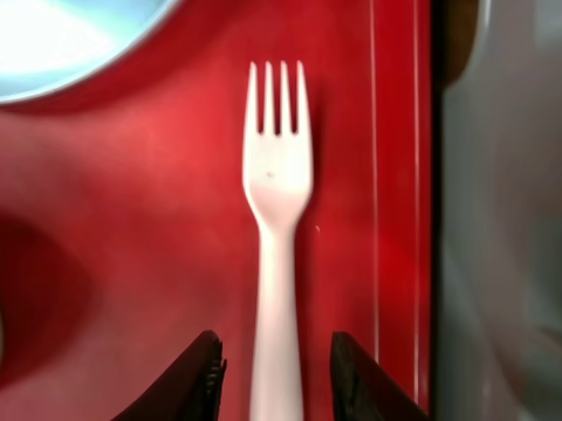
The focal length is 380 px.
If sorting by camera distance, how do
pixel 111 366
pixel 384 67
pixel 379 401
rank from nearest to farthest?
pixel 379 401, pixel 384 67, pixel 111 366

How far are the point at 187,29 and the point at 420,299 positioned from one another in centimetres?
13.3

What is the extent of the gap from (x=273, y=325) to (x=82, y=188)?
0.307ft

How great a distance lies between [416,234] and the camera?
14.0 centimetres

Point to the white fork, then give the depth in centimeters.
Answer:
[279, 176], 14.0 centimeters

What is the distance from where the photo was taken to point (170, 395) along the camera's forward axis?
2.42 inches

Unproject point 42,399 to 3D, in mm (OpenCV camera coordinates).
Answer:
(-105, 83, 164)

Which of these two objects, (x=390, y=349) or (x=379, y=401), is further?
(x=390, y=349)

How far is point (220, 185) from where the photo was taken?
147mm

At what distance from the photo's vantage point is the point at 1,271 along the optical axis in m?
0.158

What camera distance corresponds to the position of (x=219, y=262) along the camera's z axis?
15.1cm

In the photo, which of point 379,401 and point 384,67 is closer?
point 379,401

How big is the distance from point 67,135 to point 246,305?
0.324ft

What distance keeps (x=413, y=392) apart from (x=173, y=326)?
0.097 m

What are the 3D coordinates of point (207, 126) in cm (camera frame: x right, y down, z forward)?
(-2.8, -3.2, 14.4)

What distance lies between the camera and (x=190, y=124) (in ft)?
0.475

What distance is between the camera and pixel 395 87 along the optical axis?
0.448ft

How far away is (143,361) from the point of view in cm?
15.9
